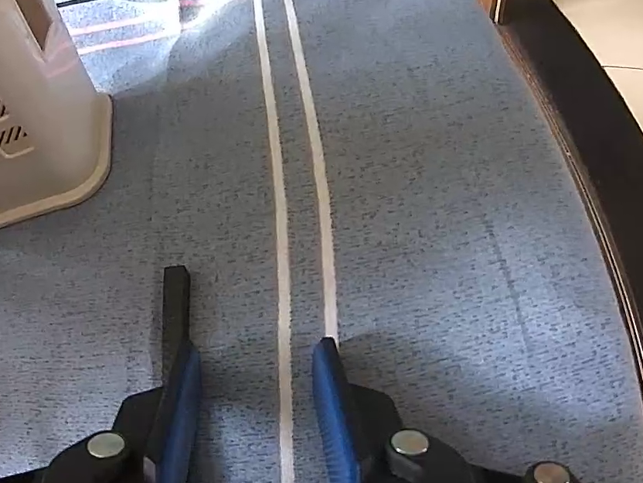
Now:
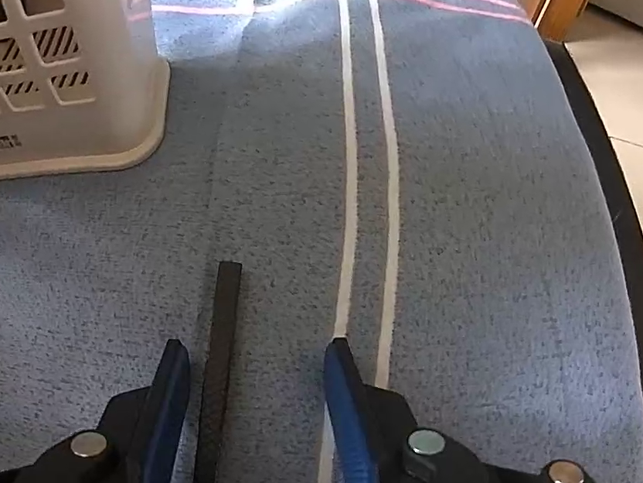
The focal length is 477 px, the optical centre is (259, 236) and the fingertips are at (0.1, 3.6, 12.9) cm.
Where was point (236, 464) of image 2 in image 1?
[200, 451]
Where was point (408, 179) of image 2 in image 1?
[332, 153]
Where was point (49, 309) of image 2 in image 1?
[29, 338]
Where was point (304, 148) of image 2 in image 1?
[231, 146]
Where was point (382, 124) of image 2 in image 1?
[301, 106]
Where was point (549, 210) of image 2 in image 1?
[480, 150]
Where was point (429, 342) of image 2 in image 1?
[373, 307]
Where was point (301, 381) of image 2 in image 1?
[251, 364]
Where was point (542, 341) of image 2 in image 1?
[492, 284]
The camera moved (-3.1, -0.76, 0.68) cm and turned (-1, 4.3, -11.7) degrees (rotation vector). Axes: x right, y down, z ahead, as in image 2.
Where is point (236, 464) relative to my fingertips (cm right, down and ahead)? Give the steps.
Match in image 1: (200, 451)
Lens distortion: noticeable, but triangulation still works here
With the camera's turn undone = (200, 451) rotated by (1, -4.3, 11.7) degrees = (122, 424)
Disparity in x = 122 − 236 = -114 px
Pixels from centre = 122 − 259 = -137 px
Depth = (focal length × move right − pixels from centre × move ahead) ÷ disparity = (477 × (-3.1) − (-137) × 0.68) ÷ (-114) = (-1478.7 − (-93.16)) ÷ (-114) = -1385.54 ÷ (-114) = 12.2 cm
Right of the camera ≈ -0.6 cm
Down from the camera ≈ 6.3 cm
Offset = (right, down, depth) − fingertips = (-0.6, 6.3, 12.2) − (0.1, 3.6, 12.9) = (-0.7, 2.7, -0.7) cm
Between the fingers? no
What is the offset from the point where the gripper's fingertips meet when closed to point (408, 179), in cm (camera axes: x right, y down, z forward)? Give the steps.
Match in image 1: (332, 153)
Lens distortion: small
With the camera's turn undone = (332, 153) rotated by (1, -4.3, 11.7) degrees = (312, 158)
Disparity in x = 312 − 408 = -96 px
Pixels from centre = 312 − 259 = 53 px
Depth = (focal length × move right − pixels from centre × move ahead) ÷ disparity = (477 × (-3.1) − 53 × 0.68) ÷ (-96) = (-1478.7 − 36.04) ÷ (-96) = -1514.74 ÷ (-96) = 15.8 cm
Right of the camera ≈ 5.1 cm
Down from the camera ≈ -1.9 cm
Offset = (right, down, depth) − fingertips = (5.1, -1.9, 15.8) − (0.1, 3.6, 12.9) = (5.0, -5.5, 2.9) cm
Between the fingers? no
